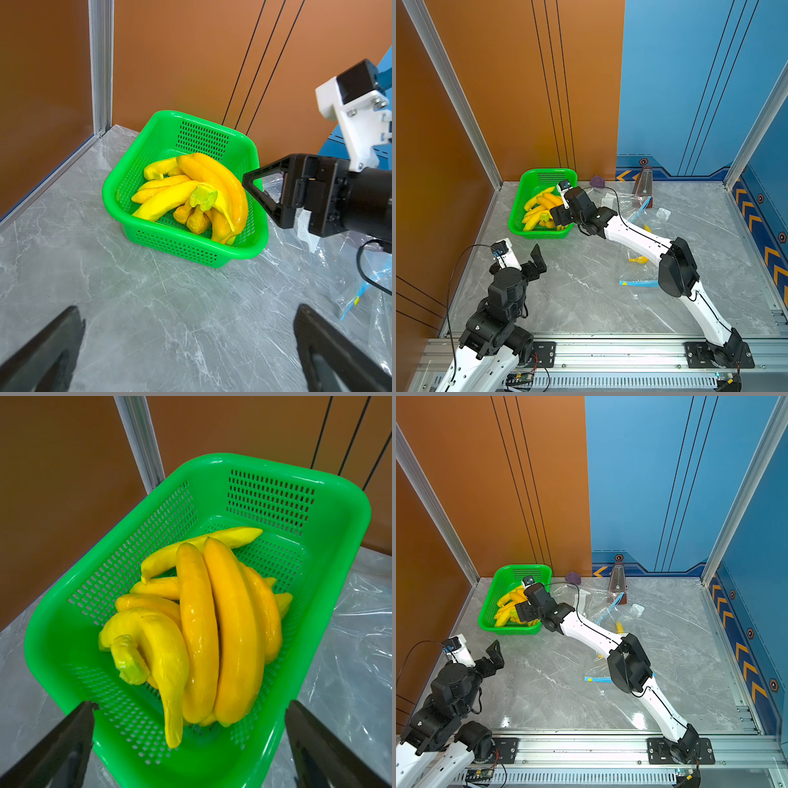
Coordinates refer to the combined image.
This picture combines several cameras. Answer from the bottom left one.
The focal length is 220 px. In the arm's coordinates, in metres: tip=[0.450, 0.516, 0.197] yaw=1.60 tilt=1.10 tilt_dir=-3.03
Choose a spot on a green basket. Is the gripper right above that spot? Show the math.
Green basket: pixel (351, 531)
Going straight down, the gripper lands at: (216, 738)
Offset right in the image ~ 0.160 m
Offset up in the image ~ 0.168 m
Image right, in the arm's axes = (cos(yaw), sin(yaw)) = (cos(1.60), sin(1.60)) = (-0.029, 1.000)
Image up, in the arm's axes = (-sin(yaw), cos(yaw)) = (-1.000, -0.029)
Move = offset right * image right + offset up * image up = 0.160 * (-0.029, 1.000) + 0.168 * (-1.000, -0.029) = (-0.173, 0.155) m
New position = tip + move = (0.450, 0.516) + (-0.173, 0.155) = (0.277, 0.671) m
Length of the move = sqrt((-0.173)**2 + 0.155**2) = 0.232 m
Lined up (within 0.02 m)? 0.232 >= 0.02, so no
